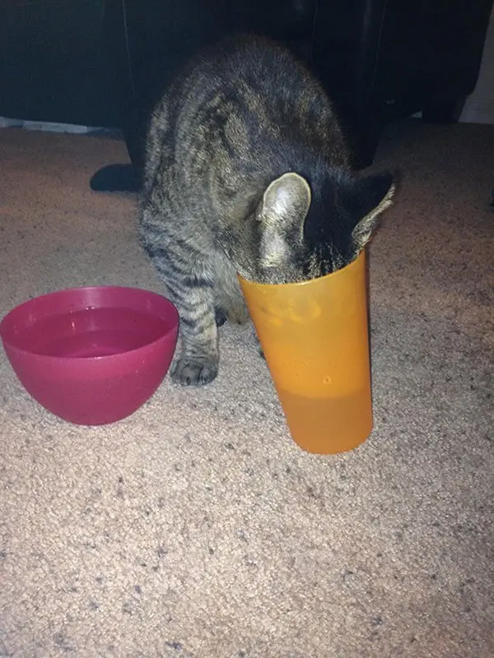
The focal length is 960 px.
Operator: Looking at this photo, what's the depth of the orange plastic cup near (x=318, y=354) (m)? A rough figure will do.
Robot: 0.75 m
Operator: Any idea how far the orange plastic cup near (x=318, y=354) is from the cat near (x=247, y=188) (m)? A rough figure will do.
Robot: 0.16 m
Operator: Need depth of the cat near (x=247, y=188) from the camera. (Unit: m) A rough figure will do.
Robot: 0.79 m
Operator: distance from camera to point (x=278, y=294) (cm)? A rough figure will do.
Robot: 72 cm
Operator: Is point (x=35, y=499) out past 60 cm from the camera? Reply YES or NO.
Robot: YES
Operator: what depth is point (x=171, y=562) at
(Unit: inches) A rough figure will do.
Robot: 28 in
